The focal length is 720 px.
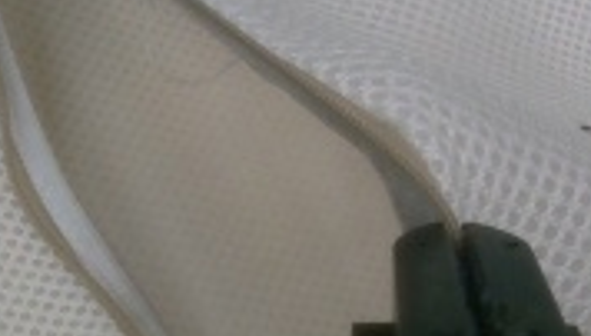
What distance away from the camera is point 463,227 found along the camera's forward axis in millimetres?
113

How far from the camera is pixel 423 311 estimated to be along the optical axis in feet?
0.273

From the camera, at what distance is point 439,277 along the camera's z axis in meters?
0.092

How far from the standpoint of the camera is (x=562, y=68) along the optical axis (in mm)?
241

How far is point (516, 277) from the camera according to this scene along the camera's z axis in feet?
0.290

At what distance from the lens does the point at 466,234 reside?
11.0 centimetres
